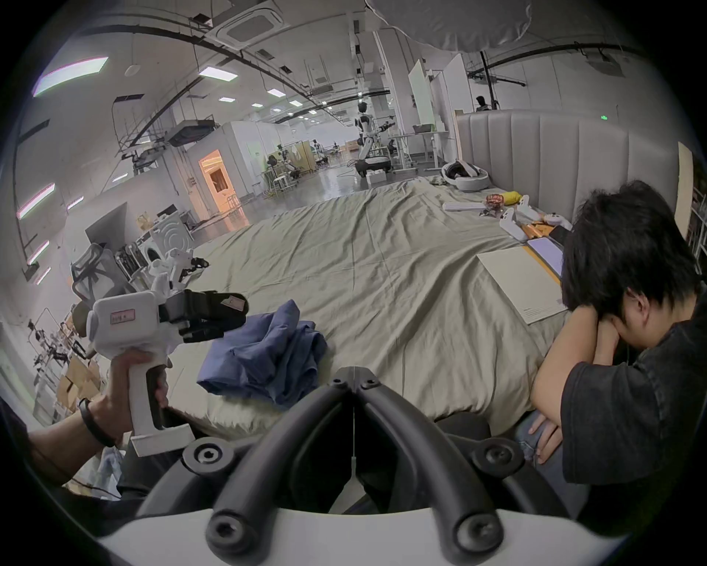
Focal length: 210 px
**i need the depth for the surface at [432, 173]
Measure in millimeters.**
The camera sees the surface at [432, 173] at a depth of 3147 mm.

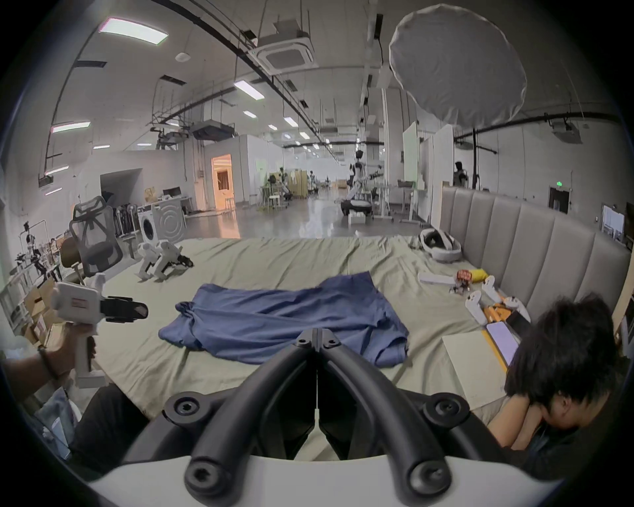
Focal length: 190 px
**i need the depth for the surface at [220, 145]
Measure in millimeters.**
The camera sees the surface at [220, 145] at a depth of 6075 mm.

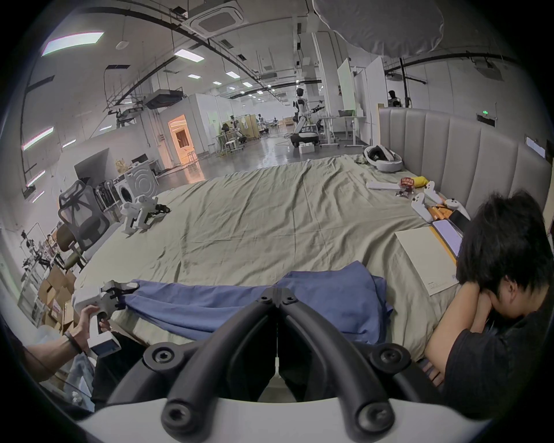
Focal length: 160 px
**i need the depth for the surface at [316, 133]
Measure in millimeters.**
The camera sees the surface at [316, 133] at a depth of 3627 mm.

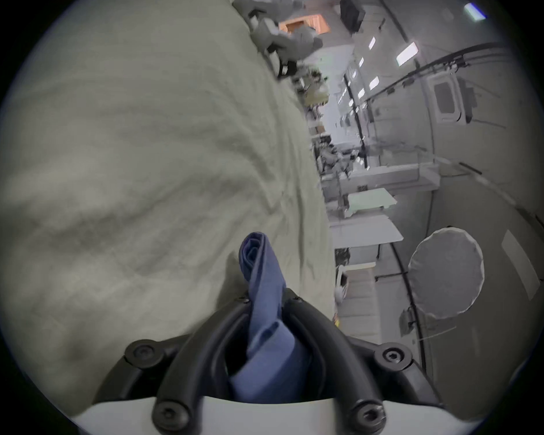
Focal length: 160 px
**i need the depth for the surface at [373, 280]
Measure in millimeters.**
The camera sees the surface at [373, 280] at a depth of 1136 mm.

